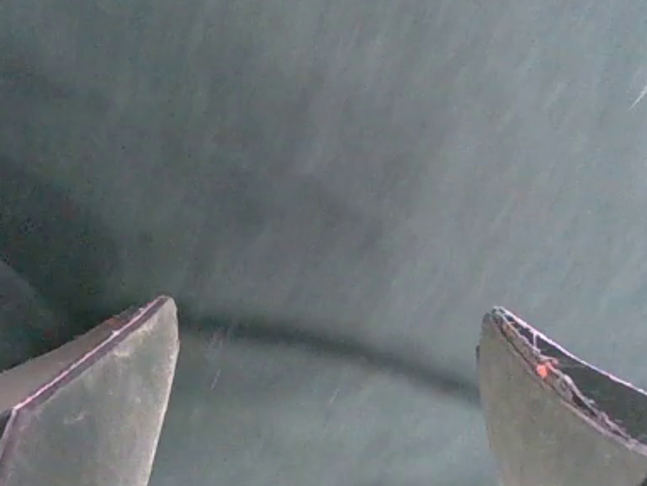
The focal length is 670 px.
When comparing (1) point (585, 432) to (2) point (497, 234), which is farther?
(2) point (497, 234)

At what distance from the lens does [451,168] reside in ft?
0.628

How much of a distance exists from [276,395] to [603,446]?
13.6cm

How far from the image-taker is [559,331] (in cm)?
25.0

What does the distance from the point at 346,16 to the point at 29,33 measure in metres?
0.069

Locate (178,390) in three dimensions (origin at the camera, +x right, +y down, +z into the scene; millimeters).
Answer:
(-39, 40, 183)

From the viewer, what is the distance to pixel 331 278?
18.9 centimetres

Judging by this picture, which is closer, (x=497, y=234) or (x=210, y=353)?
(x=210, y=353)

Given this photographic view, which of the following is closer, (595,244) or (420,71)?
(420,71)

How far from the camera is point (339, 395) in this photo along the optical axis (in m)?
0.212

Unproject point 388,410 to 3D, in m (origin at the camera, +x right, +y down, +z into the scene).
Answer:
(0.022, 0.057, 0.225)

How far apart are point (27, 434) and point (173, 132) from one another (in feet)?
0.275

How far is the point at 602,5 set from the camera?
190 mm

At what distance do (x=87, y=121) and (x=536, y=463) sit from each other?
11.0 centimetres

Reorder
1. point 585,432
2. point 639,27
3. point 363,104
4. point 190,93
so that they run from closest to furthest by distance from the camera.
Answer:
point 585,432 → point 190,93 → point 363,104 → point 639,27

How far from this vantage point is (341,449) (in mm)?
223

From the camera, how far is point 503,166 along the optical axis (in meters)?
0.200

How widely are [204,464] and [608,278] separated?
16.1 cm

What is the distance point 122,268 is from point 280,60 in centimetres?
6.2

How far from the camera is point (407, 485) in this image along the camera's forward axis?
0.248 meters

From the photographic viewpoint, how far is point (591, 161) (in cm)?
21.7

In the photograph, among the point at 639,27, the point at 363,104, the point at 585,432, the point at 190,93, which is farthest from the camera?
the point at 639,27

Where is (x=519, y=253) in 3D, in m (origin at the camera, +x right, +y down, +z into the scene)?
(0.065, 0.003, 0.220)
